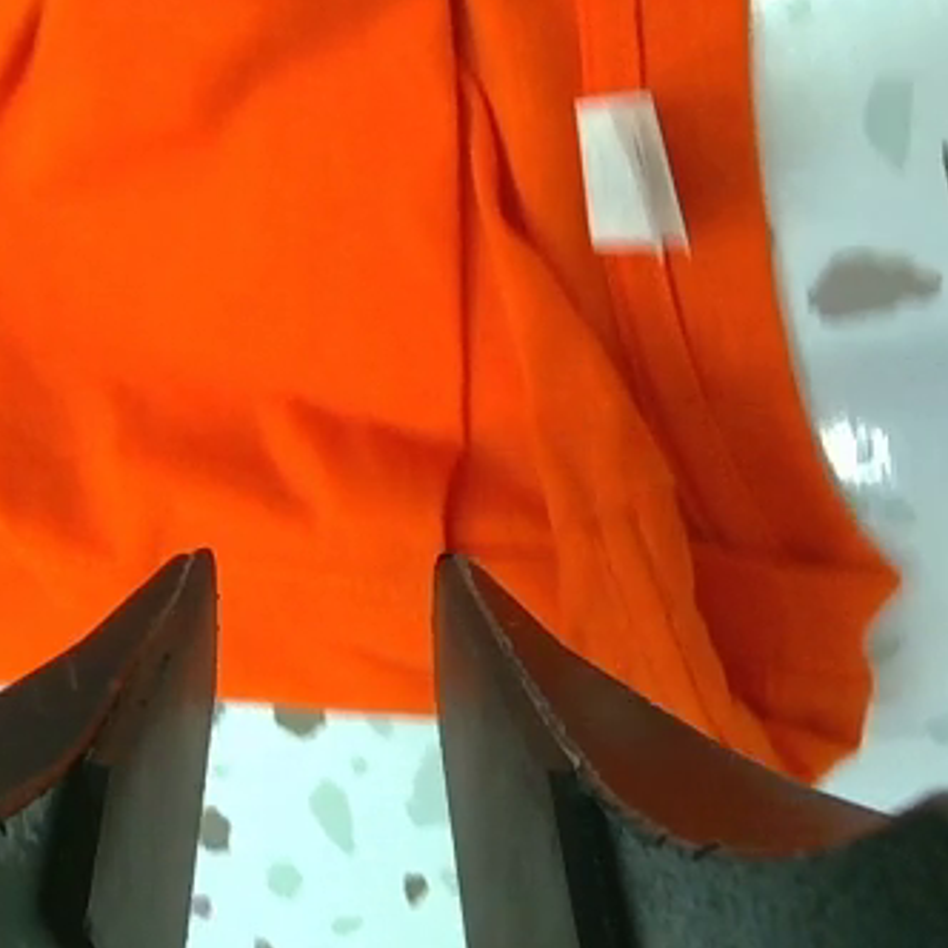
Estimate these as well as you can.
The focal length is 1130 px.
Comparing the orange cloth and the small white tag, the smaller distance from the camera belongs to the small white tag.
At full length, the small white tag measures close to 0.026 metres.
